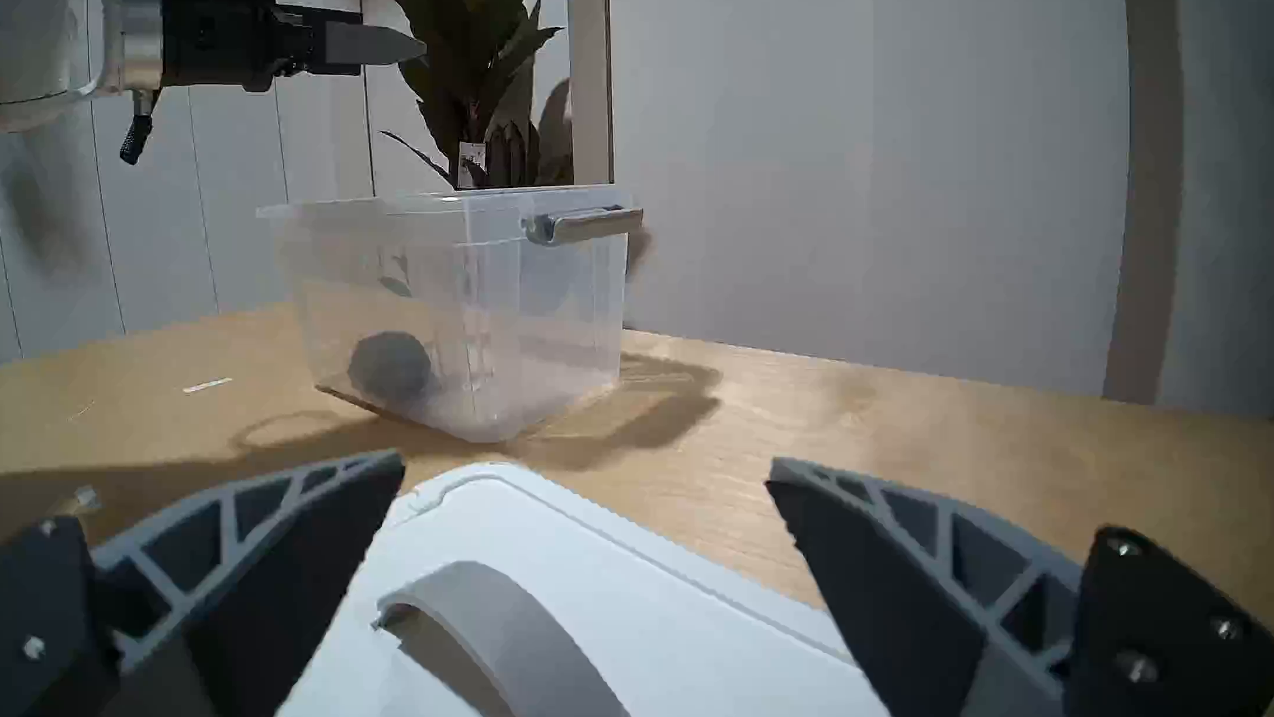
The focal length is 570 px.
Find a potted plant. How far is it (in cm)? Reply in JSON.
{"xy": [472, 45], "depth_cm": 146.4}
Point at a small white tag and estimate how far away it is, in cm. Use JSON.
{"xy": [477, 159], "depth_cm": 158.1}
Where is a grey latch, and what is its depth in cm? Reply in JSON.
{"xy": [586, 223], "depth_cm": 35.4}
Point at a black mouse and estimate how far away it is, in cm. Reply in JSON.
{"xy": [390, 364], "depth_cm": 40.7}
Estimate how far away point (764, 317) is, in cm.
159.7
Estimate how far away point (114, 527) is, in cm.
27.5
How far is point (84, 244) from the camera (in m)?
1.97
